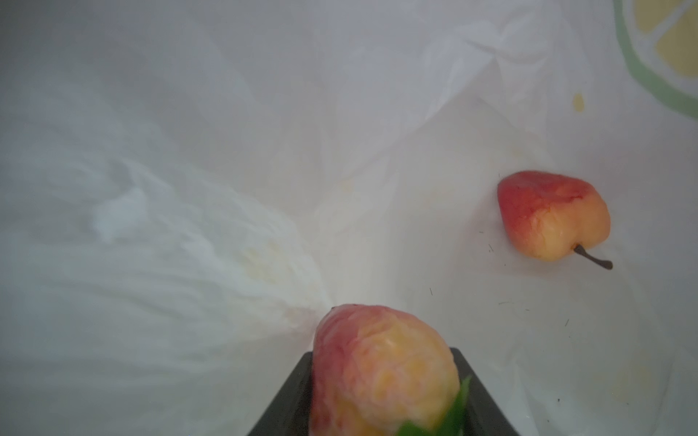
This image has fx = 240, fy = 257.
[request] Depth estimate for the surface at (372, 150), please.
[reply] 9.2 inches
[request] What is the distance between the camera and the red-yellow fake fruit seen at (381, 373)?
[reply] 2.6 inches
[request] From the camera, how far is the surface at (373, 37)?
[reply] 10.7 inches
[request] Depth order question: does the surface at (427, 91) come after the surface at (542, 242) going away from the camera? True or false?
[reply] true
